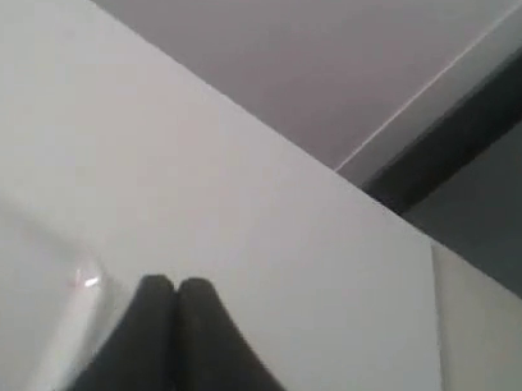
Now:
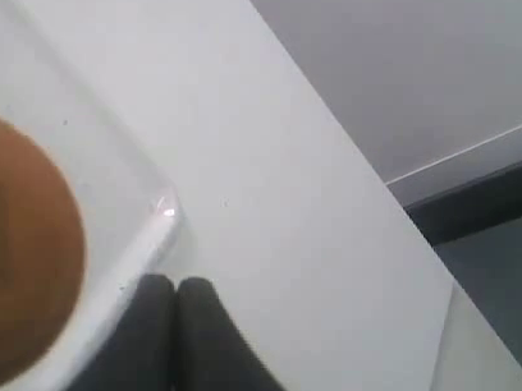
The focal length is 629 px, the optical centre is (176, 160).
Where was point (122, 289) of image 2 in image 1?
[54, 390]
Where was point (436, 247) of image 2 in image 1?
[406, 213]
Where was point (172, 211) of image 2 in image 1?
[95, 279]
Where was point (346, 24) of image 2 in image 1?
[241, 31]
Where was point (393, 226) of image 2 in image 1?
[346, 208]
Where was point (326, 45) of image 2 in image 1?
[231, 57]
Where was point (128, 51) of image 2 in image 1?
[0, 128]
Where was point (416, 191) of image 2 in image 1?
[368, 164]
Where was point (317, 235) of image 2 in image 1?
[269, 246]
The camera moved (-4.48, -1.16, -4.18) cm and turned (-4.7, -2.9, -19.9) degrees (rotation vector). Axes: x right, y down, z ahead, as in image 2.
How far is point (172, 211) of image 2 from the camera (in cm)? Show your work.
Match in image 1: (95, 279)
Lens distortion: small
Without the rotation = (95, 279) rotated by (4.7, 2.9, 19.9) degrees = (101, 198)
Parallax in x = 101 - 172 = -71 px
Pixels from centre = 101 - 176 = -75 px
Depth = (focal length · move right - pixels from centre · move ahead) / parallax = (629 · (-4.48) - (-75) · (-4.18)) / (-71) = (-2817.92 - 313.5) / (-71) = -3131.42 / (-71) = 44.1 cm
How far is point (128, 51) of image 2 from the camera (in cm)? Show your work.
Match in image 1: (0, 128)
Lens distortion: small
Without the rotation = (0, 128) rotated by (4.7, 2.9, 19.9) degrees = (62, 25)
Parallax in x = 62 - 128 = -66 px
Pixels from centre = 62 - 176 = -114 px
Depth = (focal length · move right - pixels from centre · move ahead) / parallax = (629 · (-4.48) - (-114) · (-4.18)) / (-66) = (-2817.92 - 476.52) / (-66) = -3294.44 / (-66) = 49.9 cm
